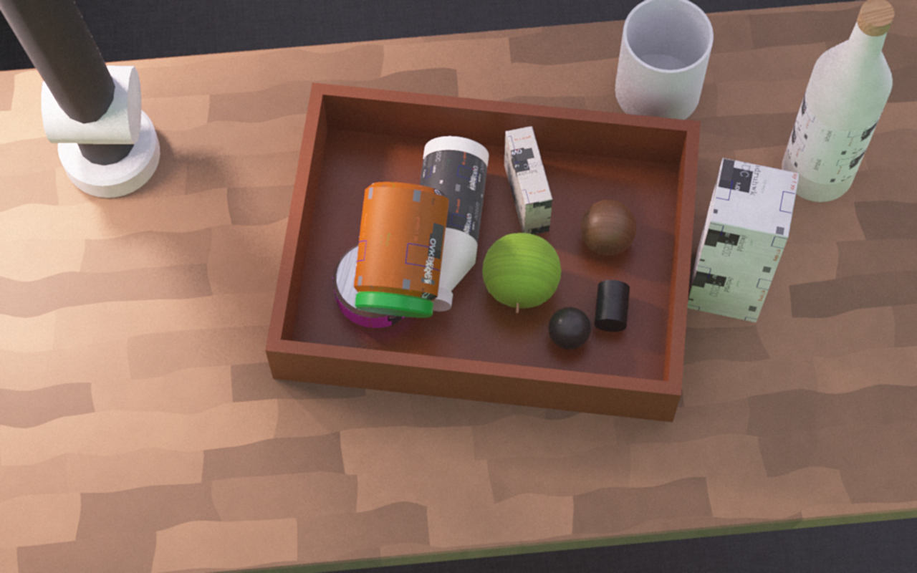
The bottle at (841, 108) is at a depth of 6 feet.
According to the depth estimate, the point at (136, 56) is 10 feet from the camera.
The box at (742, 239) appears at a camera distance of 5 feet.
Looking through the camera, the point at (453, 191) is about 6 feet away.
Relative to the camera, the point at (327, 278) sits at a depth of 6 feet.
